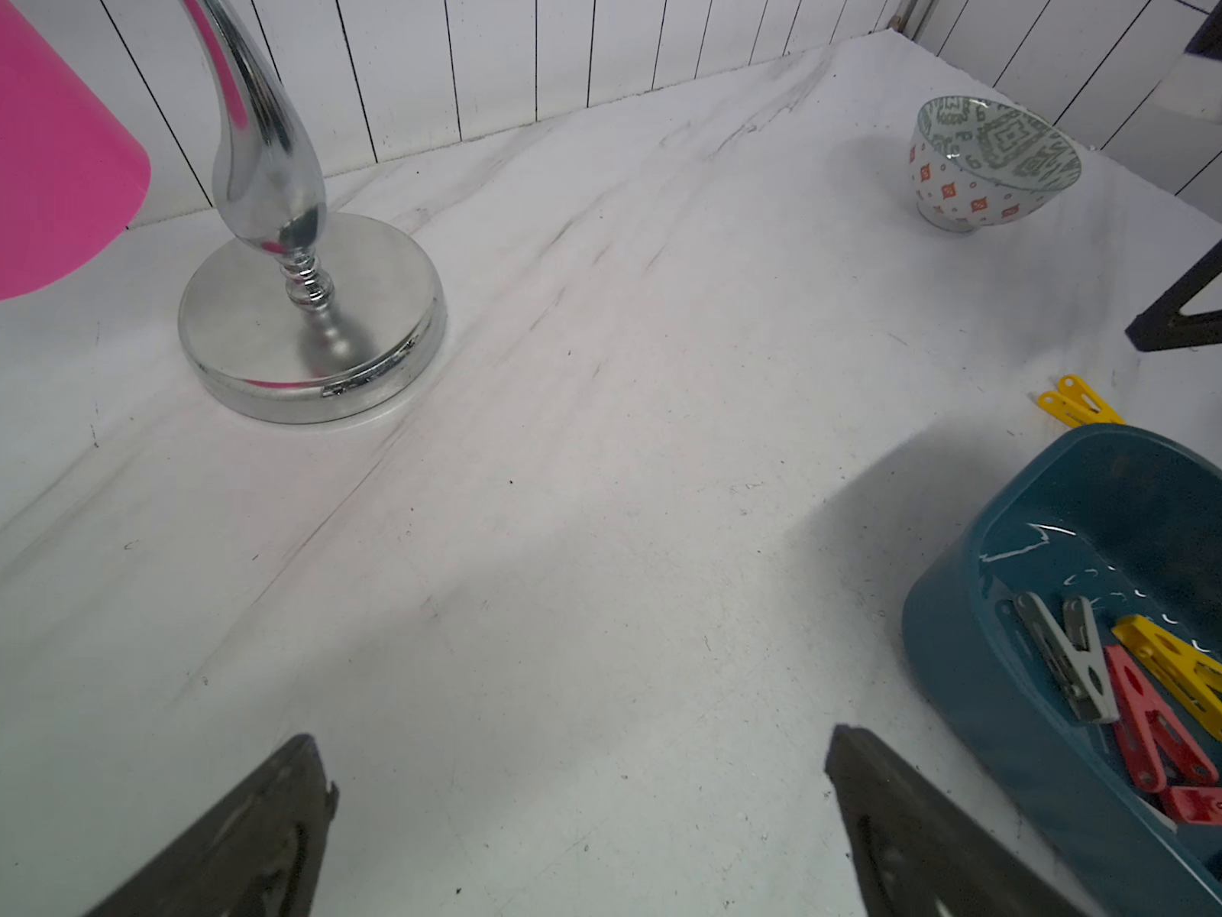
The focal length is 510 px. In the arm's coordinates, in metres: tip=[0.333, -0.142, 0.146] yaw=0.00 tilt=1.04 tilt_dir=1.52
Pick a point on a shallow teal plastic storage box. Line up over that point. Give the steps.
Shallow teal plastic storage box: pixel (1120, 523)
Going straight down, the gripper lands at: (534, 783)
Offset right in the picture ≈ 0.305 m
Offset up in the picture ≈ 0.108 m
Picture right, in the arm's axes = (cos(yaw), sin(yaw)) = (cos(0.00), sin(0.00)) = (1.000, 0.000)
Picture up, in the arm's axes = (-sin(yaw), cos(yaw)) = (0.000, 1.000)
Move = offset right × picture right + offset up × picture up = 0.305 × (1.000, 0.000) + 0.108 × (0.000, 1.000) = (0.305, 0.108) m
New position = tip + move = (0.333, -0.142) + (0.305, 0.108) = (0.638, -0.034) m
Distance to move = √(0.305² + 0.108²) = 0.324 m
Lined up before moving (within 0.02 m)? 0.324 ≥ 0.02, so no
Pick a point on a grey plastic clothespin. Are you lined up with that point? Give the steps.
Grey plastic clothespin: pixel (1070, 644)
Going straight down, the gripper lands at: (534, 783)
Offset right in the picture ≈ 0.257 m
Offset up in the picture ≈ 0.053 m
Picture right, in the arm's axes = (cos(yaw), sin(yaw)) = (cos(0.00), sin(0.00)) = (1.000, 0.000)
Picture up, in the arm's axes = (-sin(yaw), cos(yaw)) = (0.000, 1.000)
Move = offset right × picture right + offset up × picture up = 0.257 × (1.000, 0.000) + 0.053 × (0.000, 1.000) = (0.257, 0.053) m
New position = tip + move = (0.333, -0.142) + (0.257, 0.053) = (0.590, -0.089) m
Distance to move = √(0.257² + 0.053²) = 0.262 m
Lined up (within 0.02 m)? 0.262 ≥ 0.02, so no
